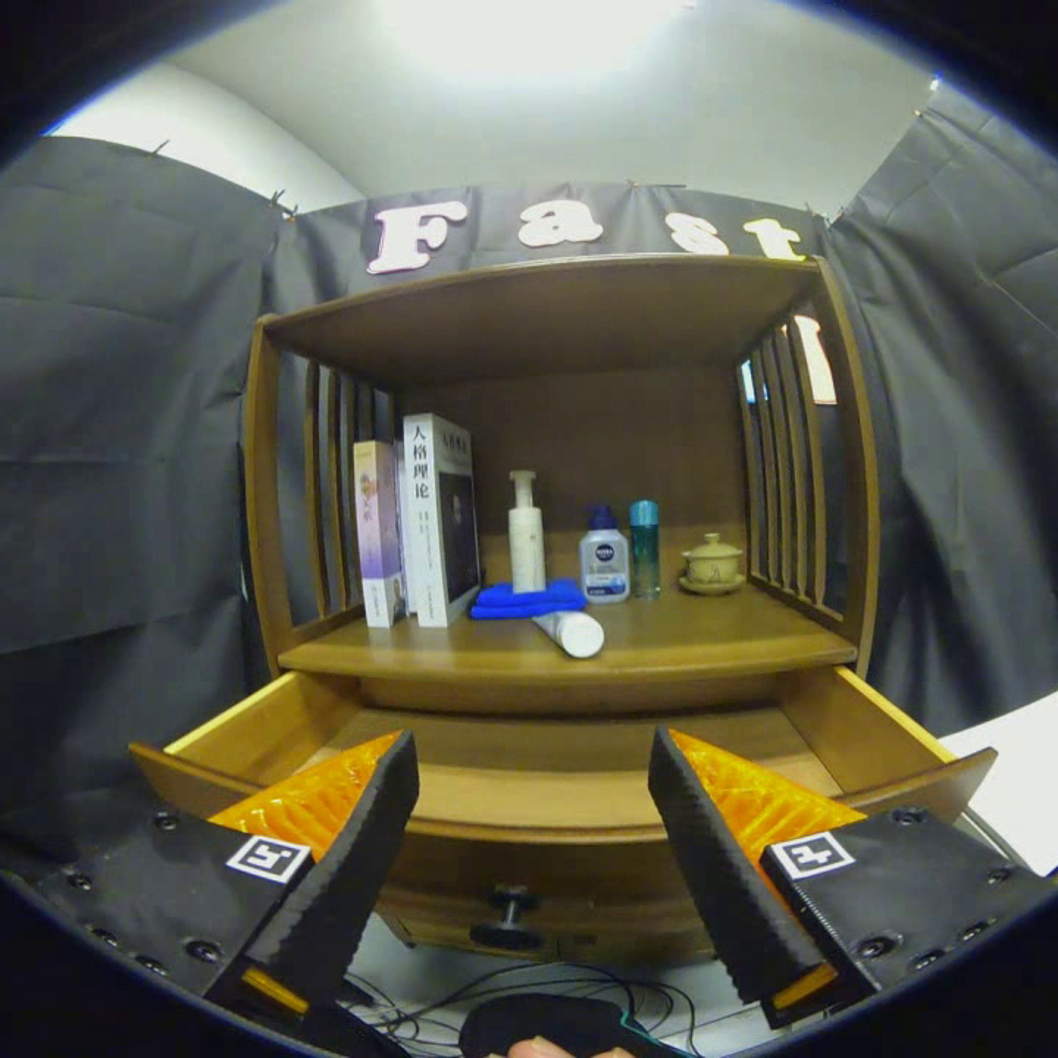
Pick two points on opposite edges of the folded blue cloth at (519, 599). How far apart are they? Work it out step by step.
Physical size ≈ 13.7 cm
Opposite edges: (473, 602), (584, 597)
Size in pixels = sqrt((584 - 473)^2 + (602 - 597)^2) = 111 px
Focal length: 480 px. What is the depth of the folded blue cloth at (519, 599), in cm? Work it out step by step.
Distance from the camera = focal length * physical size / size in pixels = 480 * 13.7 / 111 = 59.2 cm
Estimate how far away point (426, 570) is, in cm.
53.0
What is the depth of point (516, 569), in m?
0.633
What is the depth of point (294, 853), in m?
0.062
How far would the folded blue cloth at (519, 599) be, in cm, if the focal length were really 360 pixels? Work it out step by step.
Distance from the camera = focal length * physical size / size in pixels = 360 * 13.7 / 111 = 44.4 cm
